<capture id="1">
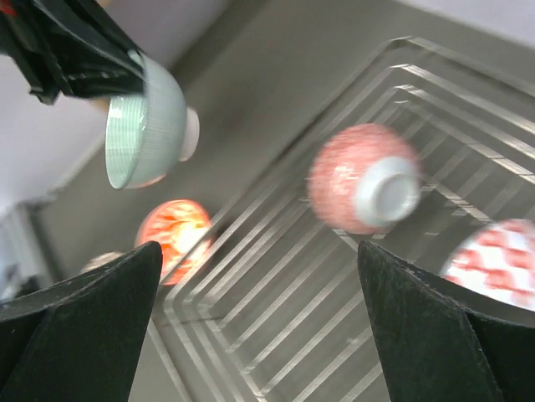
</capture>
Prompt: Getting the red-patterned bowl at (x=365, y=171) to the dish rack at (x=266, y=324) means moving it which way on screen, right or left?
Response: Left.

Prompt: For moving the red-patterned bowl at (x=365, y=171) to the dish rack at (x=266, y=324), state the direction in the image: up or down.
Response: Down.

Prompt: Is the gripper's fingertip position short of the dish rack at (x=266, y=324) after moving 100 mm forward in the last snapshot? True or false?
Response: False.

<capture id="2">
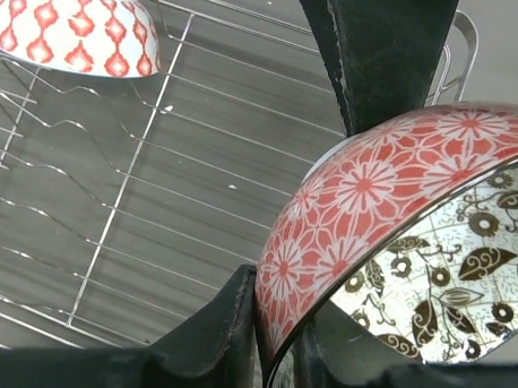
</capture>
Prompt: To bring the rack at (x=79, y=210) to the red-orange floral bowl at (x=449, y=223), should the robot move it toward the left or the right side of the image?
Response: Right.

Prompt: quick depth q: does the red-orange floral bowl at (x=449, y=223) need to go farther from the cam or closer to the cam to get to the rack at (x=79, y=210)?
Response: Farther.

